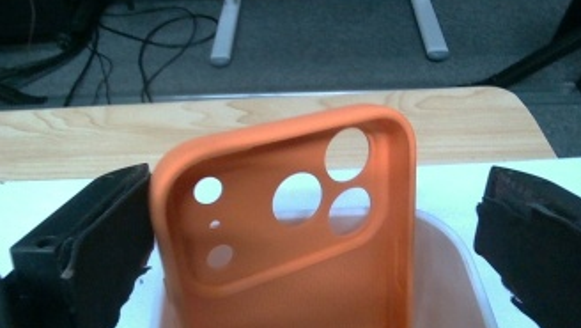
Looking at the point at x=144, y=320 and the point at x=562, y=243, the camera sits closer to the point at x=562, y=243.
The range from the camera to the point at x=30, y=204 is 25.4 centimetres.
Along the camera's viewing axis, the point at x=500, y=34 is 138.1 centimetres out.
